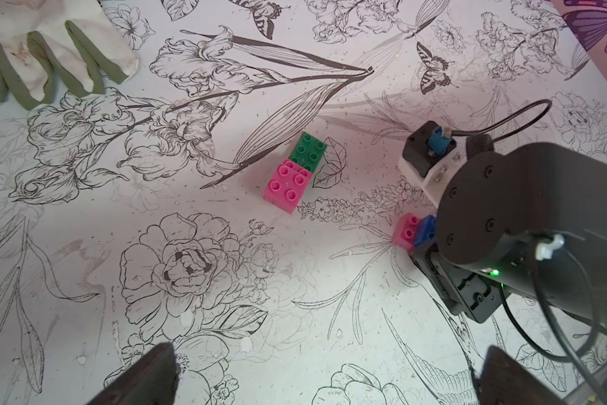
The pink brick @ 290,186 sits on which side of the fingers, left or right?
Left
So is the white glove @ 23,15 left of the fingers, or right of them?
Left
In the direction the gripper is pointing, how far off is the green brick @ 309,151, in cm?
About 25.5 cm
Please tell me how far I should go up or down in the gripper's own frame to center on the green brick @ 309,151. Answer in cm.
3.1 cm down
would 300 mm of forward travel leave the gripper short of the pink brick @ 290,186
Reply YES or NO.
NO
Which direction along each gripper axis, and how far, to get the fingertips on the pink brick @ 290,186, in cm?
3.6 cm left, then 3.7 cm down, then 18.8 cm forward
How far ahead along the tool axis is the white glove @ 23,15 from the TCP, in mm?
About 301 mm
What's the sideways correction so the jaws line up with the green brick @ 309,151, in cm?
2.2 cm left
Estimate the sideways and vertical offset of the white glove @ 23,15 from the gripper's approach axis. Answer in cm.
31.9 cm left, then 9.4 cm up
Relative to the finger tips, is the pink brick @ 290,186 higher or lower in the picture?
Higher
